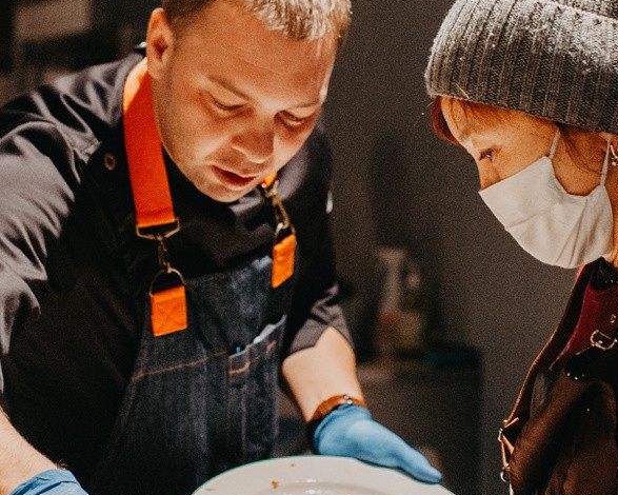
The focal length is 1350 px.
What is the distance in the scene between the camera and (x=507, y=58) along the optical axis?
53.0 inches

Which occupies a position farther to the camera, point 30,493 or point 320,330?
point 320,330

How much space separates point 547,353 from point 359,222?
3.11 metres

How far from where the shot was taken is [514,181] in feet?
4.67

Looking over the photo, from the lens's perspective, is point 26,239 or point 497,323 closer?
point 26,239

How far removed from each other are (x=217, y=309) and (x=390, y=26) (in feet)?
8.50

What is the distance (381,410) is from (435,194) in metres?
0.74

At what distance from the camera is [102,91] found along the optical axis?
1.95 metres

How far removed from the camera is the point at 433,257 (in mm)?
4247

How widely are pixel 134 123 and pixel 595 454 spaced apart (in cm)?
85

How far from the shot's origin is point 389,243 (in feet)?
14.7

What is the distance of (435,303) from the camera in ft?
13.9

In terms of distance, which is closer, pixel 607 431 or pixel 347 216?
pixel 607 431

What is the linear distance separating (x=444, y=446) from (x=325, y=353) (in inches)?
72.6

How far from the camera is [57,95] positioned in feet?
6.32

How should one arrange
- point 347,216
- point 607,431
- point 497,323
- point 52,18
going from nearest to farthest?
point 607,431 → point 497,323 → point 347,216 → point 52,18

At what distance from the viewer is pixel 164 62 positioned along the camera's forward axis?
1.85m

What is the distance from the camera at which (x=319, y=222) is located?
224 cm

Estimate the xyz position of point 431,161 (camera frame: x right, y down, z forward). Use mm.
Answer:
(376, -263, 4239)

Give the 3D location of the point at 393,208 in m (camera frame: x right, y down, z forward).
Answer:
(0.27, -0.13, 4.45)

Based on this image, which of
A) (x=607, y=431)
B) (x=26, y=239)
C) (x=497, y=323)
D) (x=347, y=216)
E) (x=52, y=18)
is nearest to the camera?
(x=607, y=431)

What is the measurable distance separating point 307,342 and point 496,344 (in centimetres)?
177

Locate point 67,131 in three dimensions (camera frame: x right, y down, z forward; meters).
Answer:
(-0.33, -0.16, 1.86)
